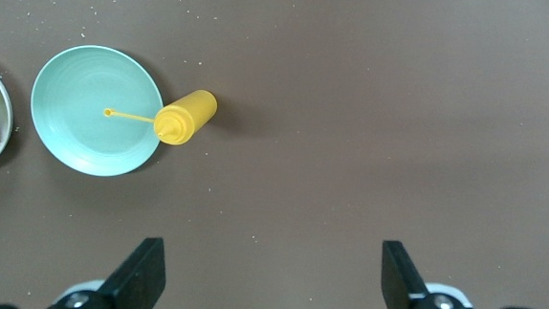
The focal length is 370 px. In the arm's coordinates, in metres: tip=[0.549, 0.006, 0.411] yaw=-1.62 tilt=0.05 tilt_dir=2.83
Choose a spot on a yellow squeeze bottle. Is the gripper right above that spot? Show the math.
Yellow squeeze bottle: at (187, 114)
Spot straight below the gripper: (295, 108)
Error right in the picture ≈ -0.125 m
Error up in the picture ≈ 0.014 m
Picture right, in the arm's axes = (cos(yaw), sin(yaw)) = (cos(-1.62), sin(-1.62)) = (-0.049, -0.999)
Picture up, in the arm's axes = (-sin(yaw), cos(yaw)) = (0.999, -0.049)
Move = error right × picture right + error up × picture up = -0.125 × (-0.049, -0.999) + 0.014 × (0.999, -0.049) = (0.020, 0.124) m
New position = tip + move = (0.549, 0.006) + (0.020, 0.124) = (0.569, 0.130) m
Distance to move = √(0.020² + 0.124²) = 0.126 m
Lined up (within 0.02 m)? 0.126 ≥ 0.02, so no
